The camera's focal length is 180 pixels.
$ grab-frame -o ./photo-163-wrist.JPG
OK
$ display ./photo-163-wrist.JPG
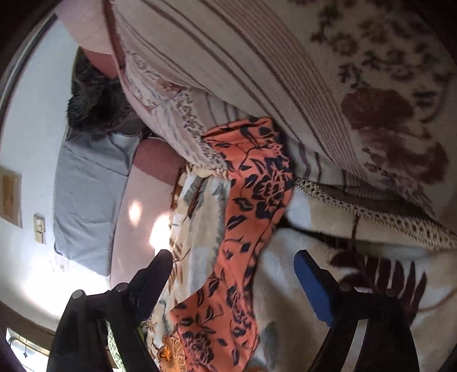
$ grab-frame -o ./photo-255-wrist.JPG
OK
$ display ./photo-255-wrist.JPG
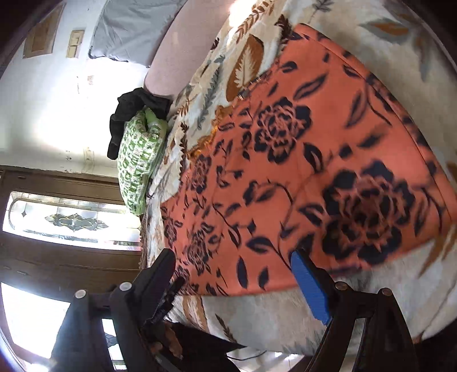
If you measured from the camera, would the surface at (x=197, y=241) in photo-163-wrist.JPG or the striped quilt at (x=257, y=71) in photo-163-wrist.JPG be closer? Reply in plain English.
The closer one is the striped quilt at (x=257, y=71) in photo-163-wrist.JPG.
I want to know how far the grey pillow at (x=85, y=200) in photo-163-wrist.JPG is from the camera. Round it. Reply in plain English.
Maybe 20 inches.
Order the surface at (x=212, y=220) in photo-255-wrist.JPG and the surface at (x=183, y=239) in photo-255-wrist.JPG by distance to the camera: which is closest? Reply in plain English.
The surface at (x=212, y=220) in photo-255-wrist.JPG is nearer.
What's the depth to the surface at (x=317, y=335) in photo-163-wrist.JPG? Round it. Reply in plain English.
Approximately 4 inches.
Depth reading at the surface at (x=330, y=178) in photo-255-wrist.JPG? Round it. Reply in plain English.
It's roughly 4 inches from the lens.
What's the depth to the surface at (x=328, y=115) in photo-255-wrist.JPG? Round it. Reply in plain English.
It's 4 inches away.
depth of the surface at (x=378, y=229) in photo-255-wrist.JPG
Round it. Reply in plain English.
3 inches from the camera.
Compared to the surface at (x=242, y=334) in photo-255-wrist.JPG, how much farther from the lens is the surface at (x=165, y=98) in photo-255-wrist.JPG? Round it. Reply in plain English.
Approximately 14 inches.
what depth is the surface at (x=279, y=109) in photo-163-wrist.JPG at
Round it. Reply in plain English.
Approximately 4 inches.
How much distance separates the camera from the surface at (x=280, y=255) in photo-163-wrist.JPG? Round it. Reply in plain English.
The camera is 6 inches from the surface at (x=280, y=255) in photo-163-wrist.JPG.
